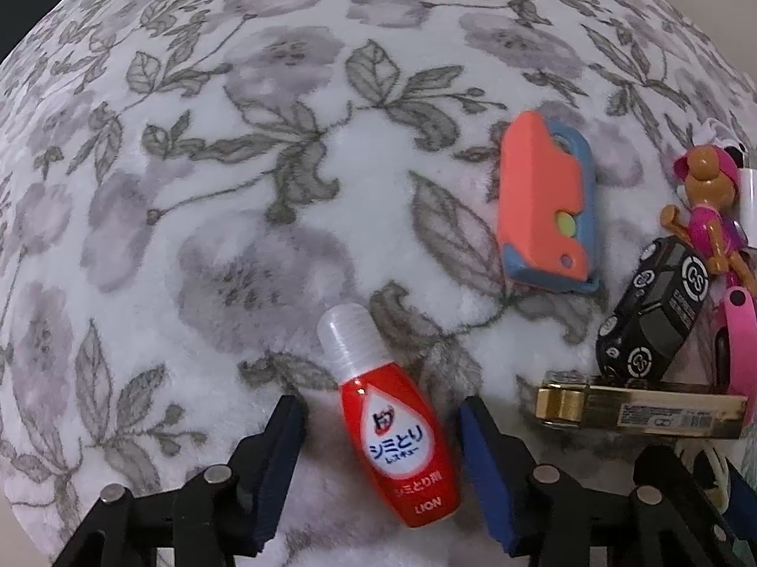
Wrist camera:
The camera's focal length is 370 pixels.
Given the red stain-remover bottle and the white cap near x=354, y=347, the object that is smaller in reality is the white cap.
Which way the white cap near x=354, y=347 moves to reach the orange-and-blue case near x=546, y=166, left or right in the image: right.
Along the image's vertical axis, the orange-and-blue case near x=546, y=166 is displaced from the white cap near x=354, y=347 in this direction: up.
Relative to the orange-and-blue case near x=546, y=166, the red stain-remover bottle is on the left in the image.
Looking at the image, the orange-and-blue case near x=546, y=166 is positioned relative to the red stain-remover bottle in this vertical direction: up.
